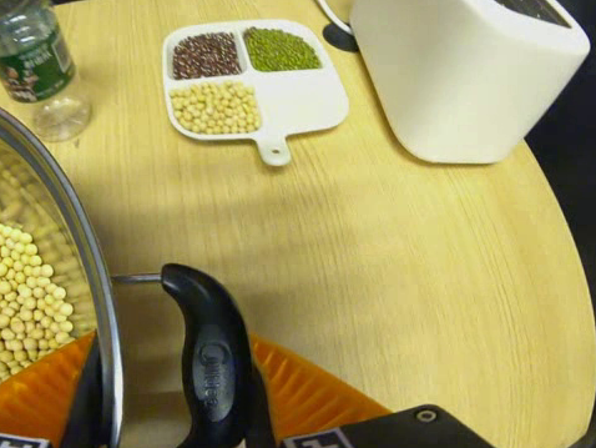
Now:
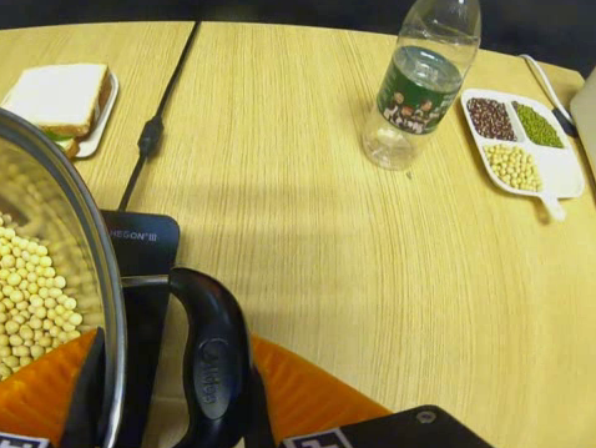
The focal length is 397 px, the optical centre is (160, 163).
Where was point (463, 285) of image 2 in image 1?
[480, 162]
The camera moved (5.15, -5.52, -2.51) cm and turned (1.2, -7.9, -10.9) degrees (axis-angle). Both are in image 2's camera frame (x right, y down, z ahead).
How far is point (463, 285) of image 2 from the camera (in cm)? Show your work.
Match in image 1: (480, 162)
Lens distortion: too large to triangulate
Estimated depth ≈ 24.3 cm
